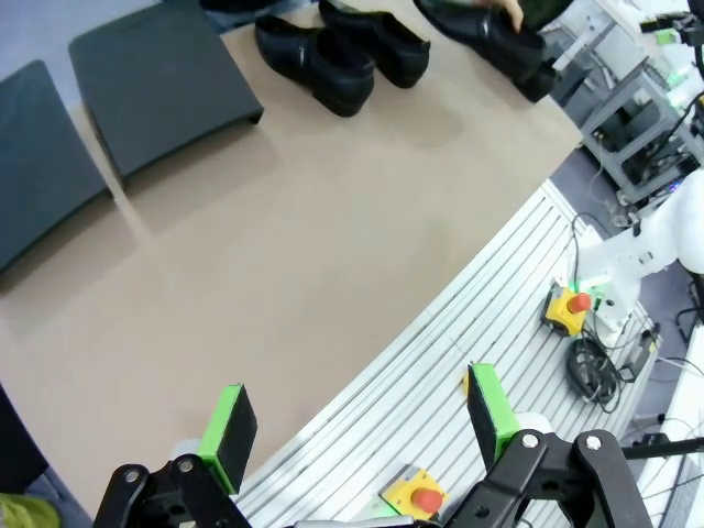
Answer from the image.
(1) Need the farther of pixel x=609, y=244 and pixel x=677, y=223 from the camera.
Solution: pixel x=609, y=244
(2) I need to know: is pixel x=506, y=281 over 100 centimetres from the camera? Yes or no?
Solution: no
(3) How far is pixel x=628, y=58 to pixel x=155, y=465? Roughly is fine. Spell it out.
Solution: four hundred twenty-three centimetres
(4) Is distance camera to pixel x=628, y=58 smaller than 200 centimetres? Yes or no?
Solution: no
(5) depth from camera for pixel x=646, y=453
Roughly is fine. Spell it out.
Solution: forty-six centimetres
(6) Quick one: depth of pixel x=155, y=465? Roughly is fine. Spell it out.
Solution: thirty-nine centimetres
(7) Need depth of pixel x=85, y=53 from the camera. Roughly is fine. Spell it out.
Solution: forty-one centimetres
